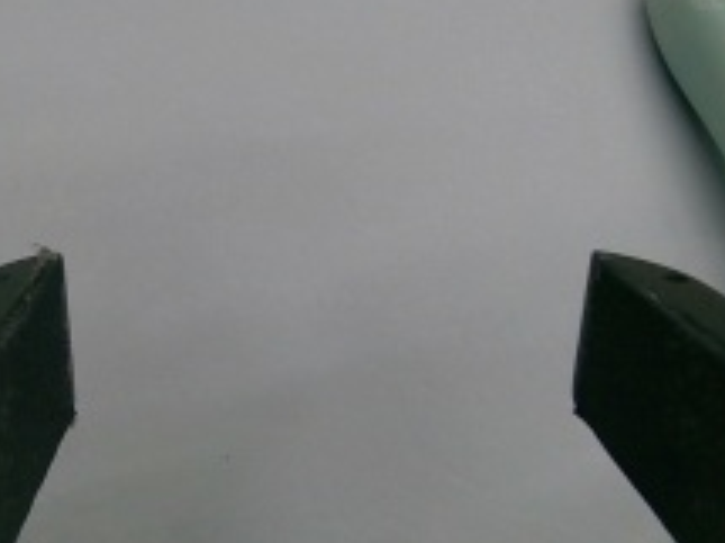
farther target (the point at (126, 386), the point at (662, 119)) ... the point at (662, 119)
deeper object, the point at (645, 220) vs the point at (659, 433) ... the point at (645, 220)
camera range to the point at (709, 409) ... 82 mm
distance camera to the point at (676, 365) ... 87 mm
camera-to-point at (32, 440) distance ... 80 mm
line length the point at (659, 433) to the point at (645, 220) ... 126 mm
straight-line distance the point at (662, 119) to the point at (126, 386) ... 174 mm
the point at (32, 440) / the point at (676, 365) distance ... 73 mm
